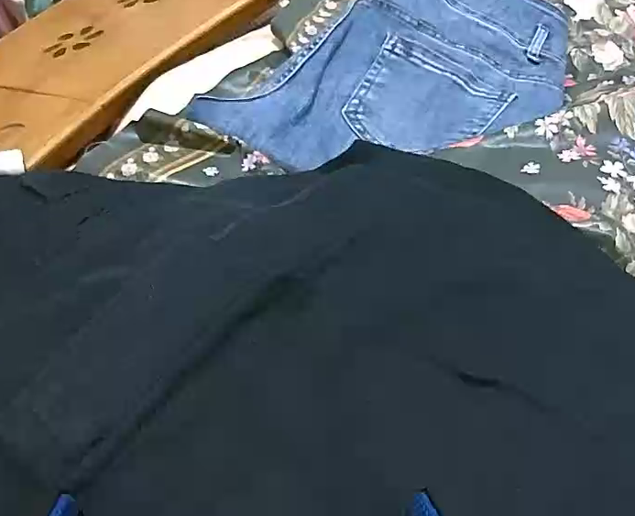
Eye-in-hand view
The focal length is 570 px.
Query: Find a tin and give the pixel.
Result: not in frame
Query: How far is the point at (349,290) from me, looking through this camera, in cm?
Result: 16.8
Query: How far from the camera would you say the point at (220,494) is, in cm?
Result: 11.7
